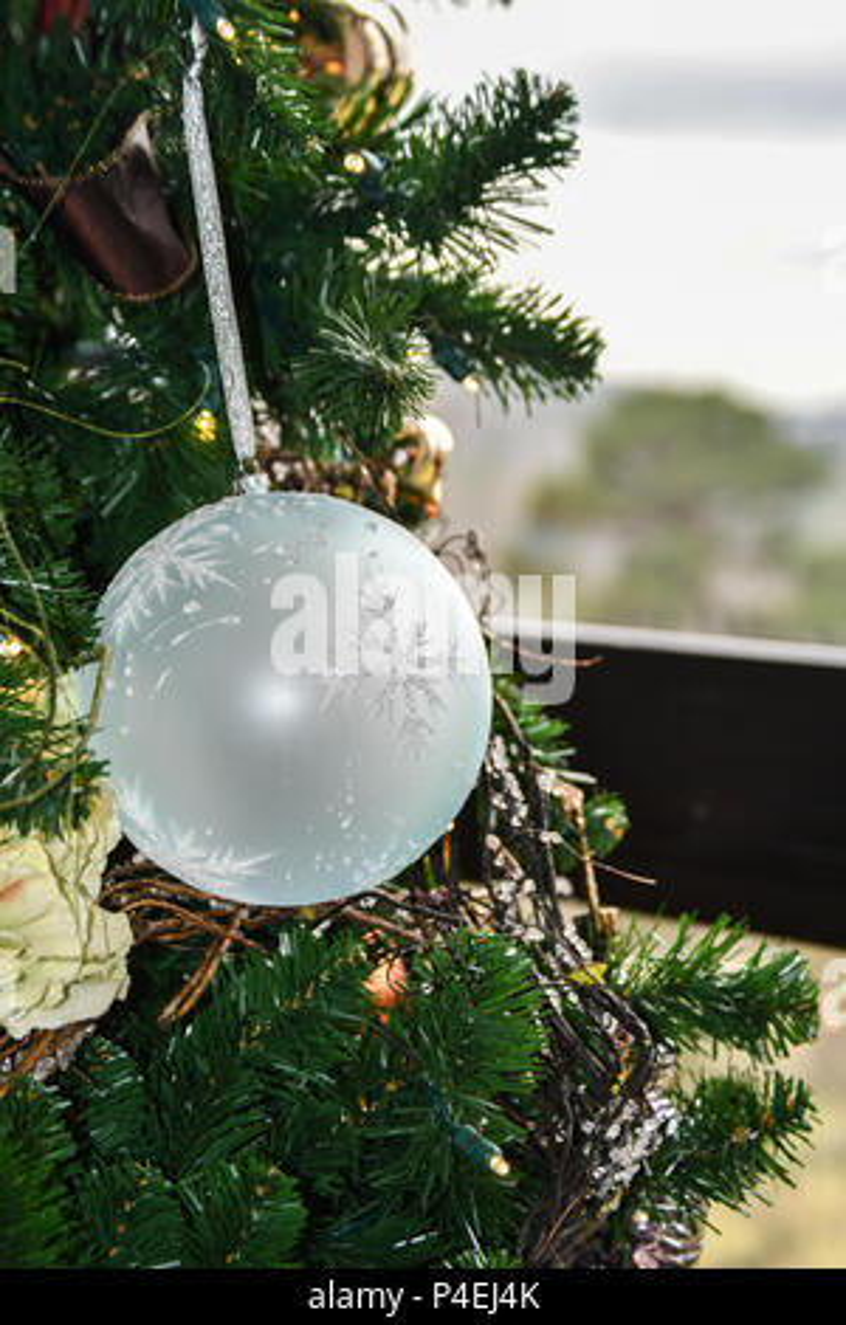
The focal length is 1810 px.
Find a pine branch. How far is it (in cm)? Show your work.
Location: (717, 990)
Edge pixels: (613, 962), (816, 1016)
Apparent size = √((816 − 613)² + (1016 − 962)²) = 210 px
Physical size ≈ 5.8 cm
Distance = focal length × physical size / apparent size = 1810 × 5.8 / 210 = 50.0 cm
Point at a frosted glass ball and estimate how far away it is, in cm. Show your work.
Location: (289, 697)
Edge pixels: (280, 494), (300, 903)
Apparent size = √((300 − 280)² + (903 − 494)²) = 409 px
Physical size ≈ 9.5 cm
Distance = focal length × physical size / apparent size = 1810 × 9.5 / 409 = 42.0 cm
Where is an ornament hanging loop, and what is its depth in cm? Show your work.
Location: (218, 266)
Edge pixels: (195, 18), (246, 486)
Apparent size = √((246 − 195)² + (486 − 18)²) = 471 px
Physical size ≈ 11.9 cm
Distance = focal length × physical size / apparent size = 1810 × 11.9 / 471 = 45.7 cm
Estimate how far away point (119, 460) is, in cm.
51.8
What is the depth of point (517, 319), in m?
0.54
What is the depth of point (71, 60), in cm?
50.2
